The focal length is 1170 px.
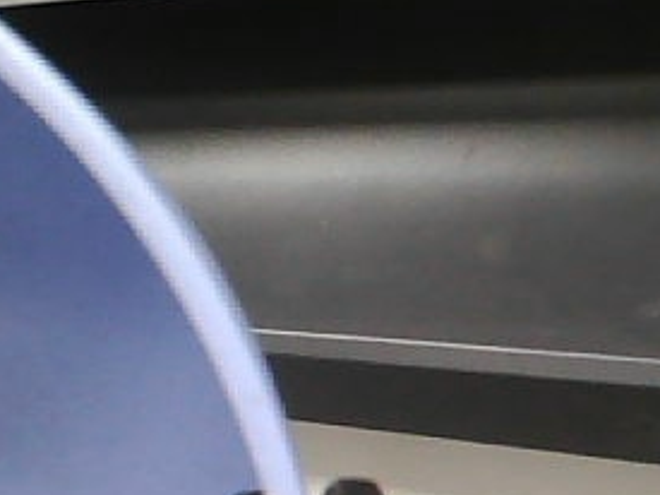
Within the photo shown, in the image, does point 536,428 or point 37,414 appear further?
point 536,428

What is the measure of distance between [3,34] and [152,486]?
0.203ft

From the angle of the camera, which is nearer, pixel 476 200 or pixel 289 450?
pixel 289 450

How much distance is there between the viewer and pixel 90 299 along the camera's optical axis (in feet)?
0.456

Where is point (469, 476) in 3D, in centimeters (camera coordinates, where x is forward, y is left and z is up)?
(35.7, -4.2, -6.9)

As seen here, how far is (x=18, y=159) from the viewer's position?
133 millimetres

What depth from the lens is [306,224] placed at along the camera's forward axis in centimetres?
34.2

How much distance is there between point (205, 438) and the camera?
0.444 ft

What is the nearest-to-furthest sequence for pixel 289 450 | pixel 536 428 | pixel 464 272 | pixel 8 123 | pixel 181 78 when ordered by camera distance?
pixel 289 450 < pixel 8 123 < pixel 536 428 < pixel 464 272 < pixel 181 78

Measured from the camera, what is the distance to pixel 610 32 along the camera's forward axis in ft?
0.992

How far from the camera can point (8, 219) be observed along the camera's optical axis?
0.456 ft

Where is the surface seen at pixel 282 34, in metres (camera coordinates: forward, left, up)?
(0.355, 0.015, 0.064)

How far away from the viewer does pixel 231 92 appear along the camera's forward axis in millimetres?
373

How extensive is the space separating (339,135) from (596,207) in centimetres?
8.3

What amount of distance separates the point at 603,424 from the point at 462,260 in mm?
61

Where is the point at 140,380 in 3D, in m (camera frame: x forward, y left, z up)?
(0.139, 0.022, -0.016)

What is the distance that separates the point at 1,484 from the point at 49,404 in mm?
13

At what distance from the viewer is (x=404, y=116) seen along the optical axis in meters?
0.339

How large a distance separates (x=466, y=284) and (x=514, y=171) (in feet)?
0.111

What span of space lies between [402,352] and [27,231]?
17.1 centimetres

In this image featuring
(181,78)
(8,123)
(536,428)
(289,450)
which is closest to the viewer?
(289,450)

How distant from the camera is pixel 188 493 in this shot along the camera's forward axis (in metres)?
0.137

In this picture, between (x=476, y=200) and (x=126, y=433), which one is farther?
(x=476, y=200)
